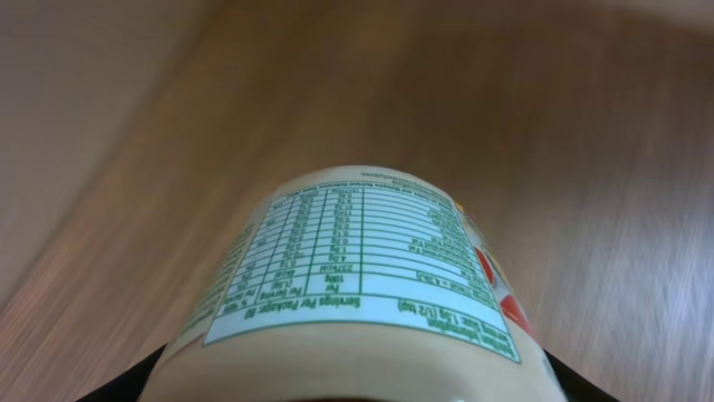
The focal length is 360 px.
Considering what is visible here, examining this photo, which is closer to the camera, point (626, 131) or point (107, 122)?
point (107, 122)

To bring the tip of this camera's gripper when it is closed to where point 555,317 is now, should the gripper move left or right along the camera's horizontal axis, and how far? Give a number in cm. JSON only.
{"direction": "right", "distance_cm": 15.4}

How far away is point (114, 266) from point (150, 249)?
0.031 m

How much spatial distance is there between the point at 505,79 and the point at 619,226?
0.166 metres

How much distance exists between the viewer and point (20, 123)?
0.245 meters

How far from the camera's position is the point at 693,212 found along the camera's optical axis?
300 millimetres

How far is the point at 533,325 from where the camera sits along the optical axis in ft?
0.894

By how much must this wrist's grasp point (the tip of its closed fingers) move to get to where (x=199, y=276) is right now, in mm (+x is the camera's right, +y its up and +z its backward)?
(-125, -27, -198)

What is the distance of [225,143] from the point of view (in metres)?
0.335

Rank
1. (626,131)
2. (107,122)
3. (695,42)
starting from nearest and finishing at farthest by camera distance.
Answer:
(107,122) < (626,131) < (695,42)

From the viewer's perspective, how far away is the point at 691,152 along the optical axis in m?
0.320

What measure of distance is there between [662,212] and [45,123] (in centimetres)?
49.0

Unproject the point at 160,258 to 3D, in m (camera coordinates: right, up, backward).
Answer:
(-0.160, -0.049, -0.298)

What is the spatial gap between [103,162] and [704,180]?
1.733 ft

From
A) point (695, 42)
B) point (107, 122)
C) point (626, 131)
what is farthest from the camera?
point (695, 42)

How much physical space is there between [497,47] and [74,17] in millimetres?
362

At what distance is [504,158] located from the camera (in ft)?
1.059

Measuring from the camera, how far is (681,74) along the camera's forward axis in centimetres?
35.0

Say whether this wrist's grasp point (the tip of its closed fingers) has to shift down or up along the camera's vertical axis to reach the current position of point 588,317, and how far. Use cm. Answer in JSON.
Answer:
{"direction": "down", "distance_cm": 5.5}

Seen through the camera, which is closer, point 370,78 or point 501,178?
point 501,178

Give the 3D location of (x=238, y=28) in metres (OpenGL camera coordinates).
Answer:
(-0.123, 0.182, -0.383)

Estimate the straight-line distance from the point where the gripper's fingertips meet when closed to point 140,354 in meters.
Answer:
0.255

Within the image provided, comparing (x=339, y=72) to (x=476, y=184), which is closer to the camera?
(x=476, y=184)

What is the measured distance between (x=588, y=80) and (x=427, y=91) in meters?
0.158

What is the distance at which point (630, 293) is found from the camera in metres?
0.279

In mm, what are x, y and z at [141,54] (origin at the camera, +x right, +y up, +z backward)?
(-186, 127, -314)

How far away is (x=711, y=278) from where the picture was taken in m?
0.282
